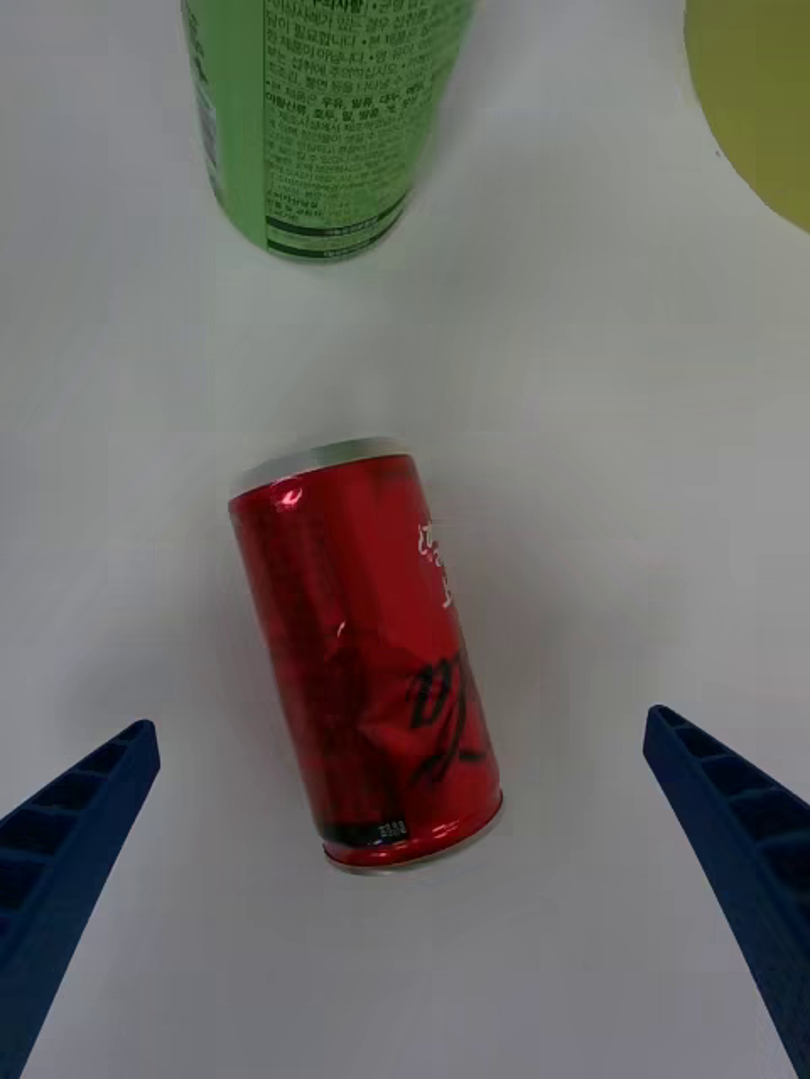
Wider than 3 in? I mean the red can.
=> No.
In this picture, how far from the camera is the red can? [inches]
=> Judging by eye, the red can is 6.3 in from the camera.
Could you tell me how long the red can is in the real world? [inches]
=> From one end to the other, the red can is roughly 4.0 in.
